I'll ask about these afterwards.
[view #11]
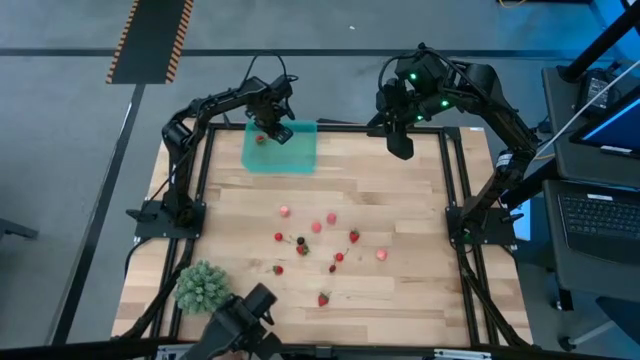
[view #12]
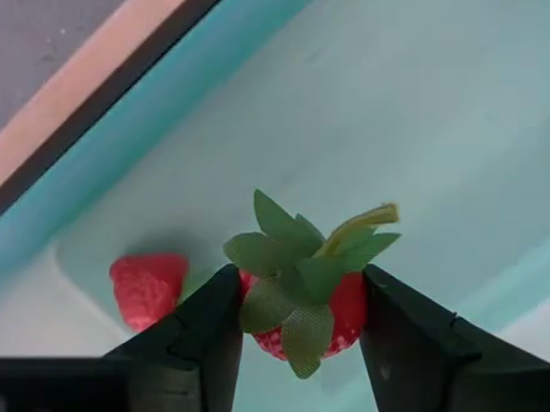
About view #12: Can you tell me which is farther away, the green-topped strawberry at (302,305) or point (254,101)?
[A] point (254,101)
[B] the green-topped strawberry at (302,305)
A
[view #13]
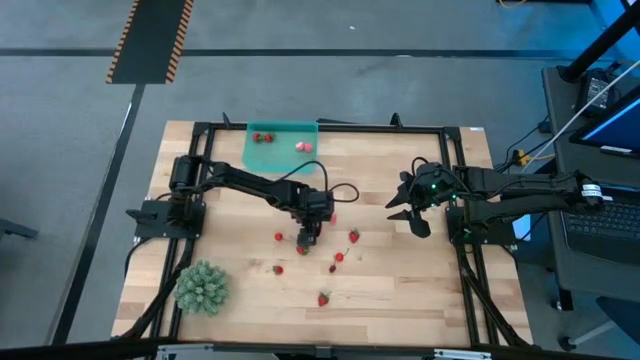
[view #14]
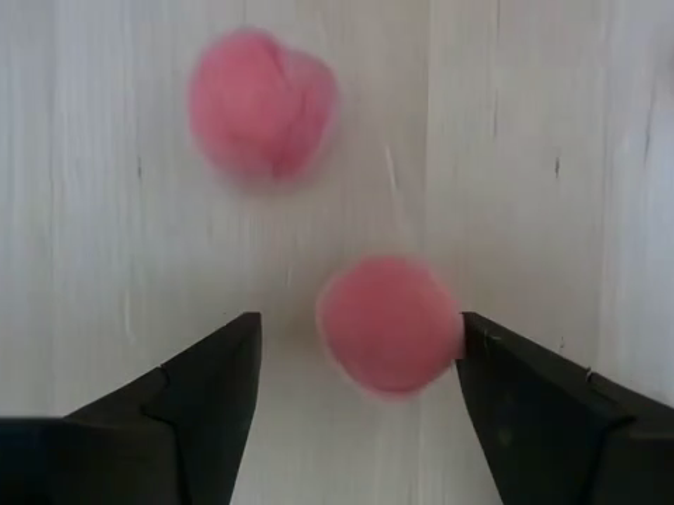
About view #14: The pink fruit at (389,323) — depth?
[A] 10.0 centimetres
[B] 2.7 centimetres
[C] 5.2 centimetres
A
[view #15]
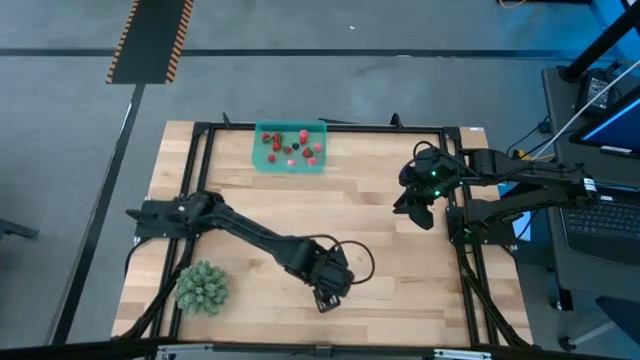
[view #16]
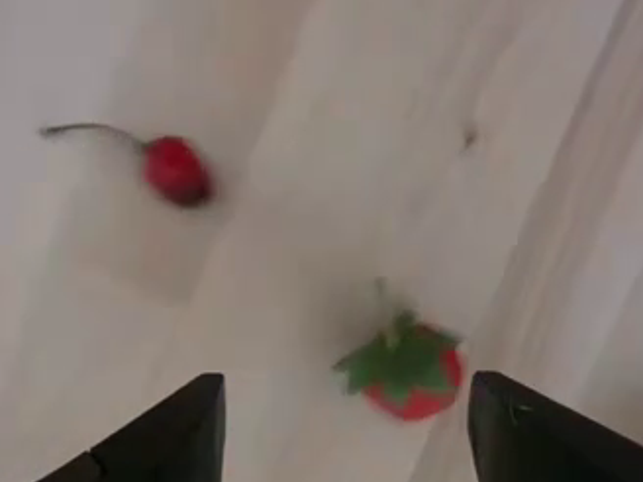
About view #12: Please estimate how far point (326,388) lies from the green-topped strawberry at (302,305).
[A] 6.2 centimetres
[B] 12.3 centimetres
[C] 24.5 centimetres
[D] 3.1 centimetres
B
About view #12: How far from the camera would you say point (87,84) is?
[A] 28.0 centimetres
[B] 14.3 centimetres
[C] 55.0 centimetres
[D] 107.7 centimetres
B
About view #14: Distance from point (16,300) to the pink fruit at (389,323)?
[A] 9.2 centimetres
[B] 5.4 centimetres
A
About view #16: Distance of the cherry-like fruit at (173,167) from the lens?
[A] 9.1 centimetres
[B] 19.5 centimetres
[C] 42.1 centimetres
B
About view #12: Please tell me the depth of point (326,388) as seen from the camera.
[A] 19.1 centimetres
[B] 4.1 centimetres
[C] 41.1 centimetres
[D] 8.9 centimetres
A
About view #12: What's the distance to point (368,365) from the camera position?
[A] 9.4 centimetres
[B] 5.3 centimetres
A
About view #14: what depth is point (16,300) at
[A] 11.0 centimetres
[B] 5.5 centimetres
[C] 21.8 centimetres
A
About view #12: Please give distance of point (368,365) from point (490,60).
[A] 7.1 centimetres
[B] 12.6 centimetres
B
